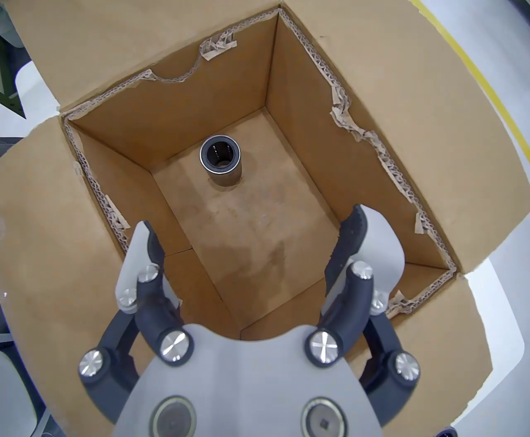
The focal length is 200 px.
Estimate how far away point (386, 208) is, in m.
0.196
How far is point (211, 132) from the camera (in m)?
0.310
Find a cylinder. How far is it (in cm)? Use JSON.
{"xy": [220, 154], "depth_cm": 27.7}
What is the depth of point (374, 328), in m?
0.075
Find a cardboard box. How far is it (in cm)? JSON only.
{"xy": [345, 104], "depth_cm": 17.7}
